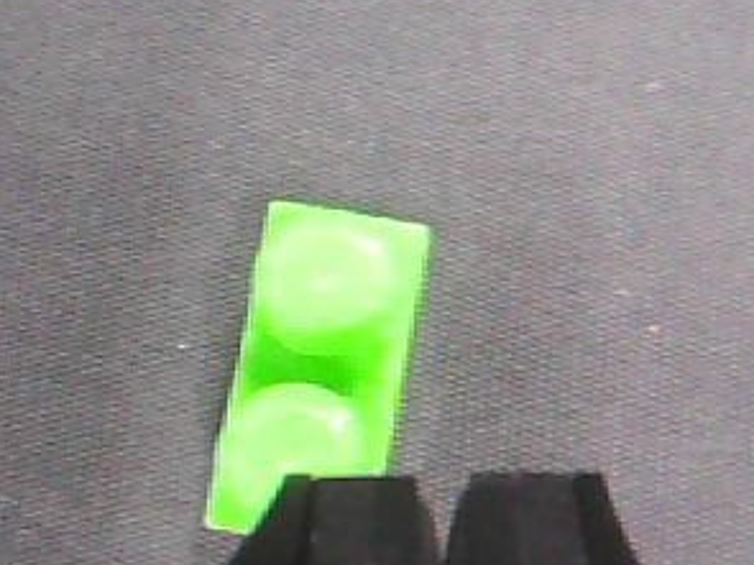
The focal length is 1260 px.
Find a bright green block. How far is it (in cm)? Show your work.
Location: (338, 274)
Endpoints: (239, 360), (400, 393)
Size in the image = √((400 - 239)² + (393 - 360)²) = 164 px
Physical size ≈ 3.1 cm
Distance = focal length × physical size / size in the image = 1260 × 3.1 / 164 = 23.8 cm
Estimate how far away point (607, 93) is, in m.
0.282
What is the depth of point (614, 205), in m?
0.278
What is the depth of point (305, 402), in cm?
22.8
